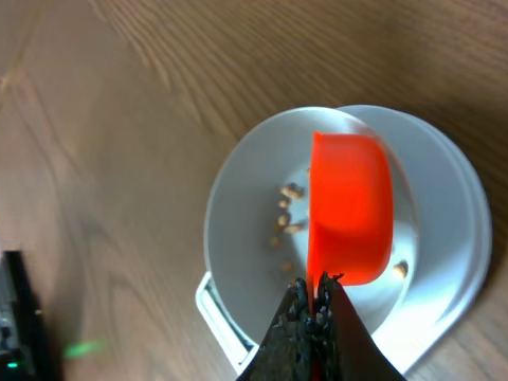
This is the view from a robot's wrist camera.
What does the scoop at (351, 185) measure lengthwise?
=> Best guess, 5.5 cm.
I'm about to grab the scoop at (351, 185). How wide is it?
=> Looks like 2.9 cm.
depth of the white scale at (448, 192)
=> About 17.1 cm.
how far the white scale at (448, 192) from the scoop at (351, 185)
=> That's roughly 7.7 cm.
